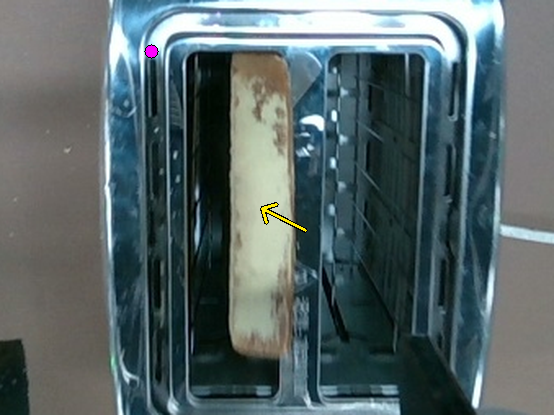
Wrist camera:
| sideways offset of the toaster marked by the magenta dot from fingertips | 0.03 m to the left |
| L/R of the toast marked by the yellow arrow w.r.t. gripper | right |
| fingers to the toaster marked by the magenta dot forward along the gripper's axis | 0.07 m |
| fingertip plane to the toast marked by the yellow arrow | 0.05 m |
